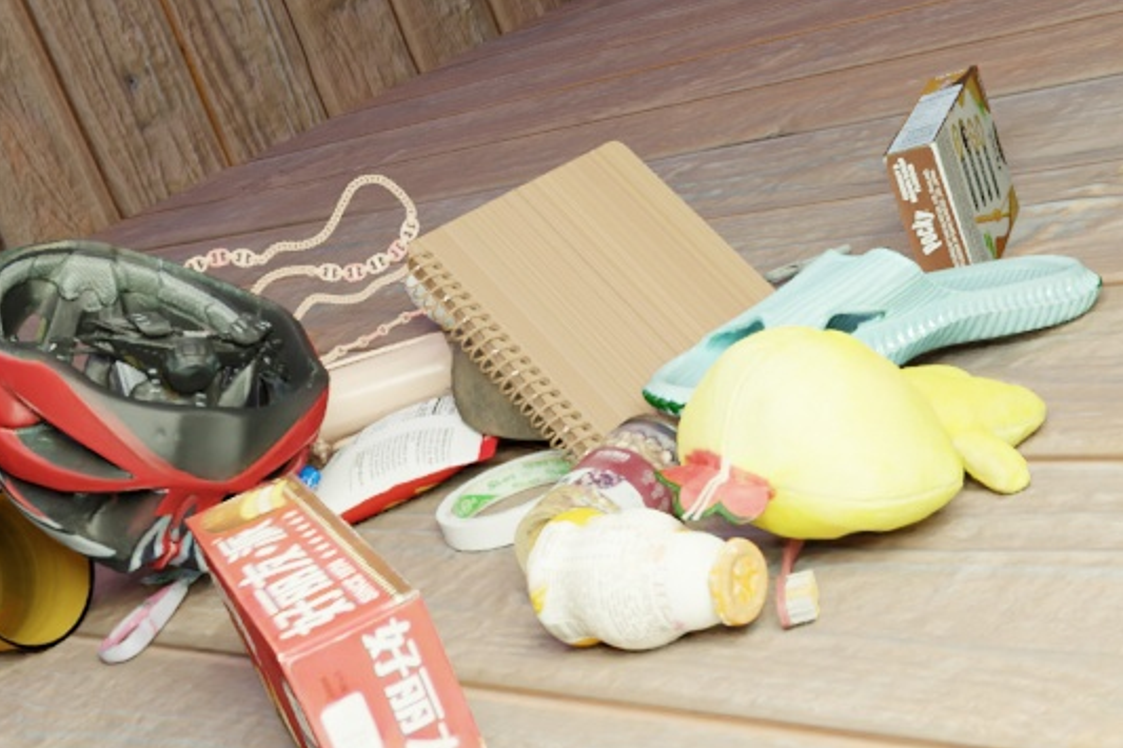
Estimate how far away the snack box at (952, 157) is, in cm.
119.7
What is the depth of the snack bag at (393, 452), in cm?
120.5
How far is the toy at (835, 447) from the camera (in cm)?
88.1
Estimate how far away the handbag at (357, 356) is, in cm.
130.6
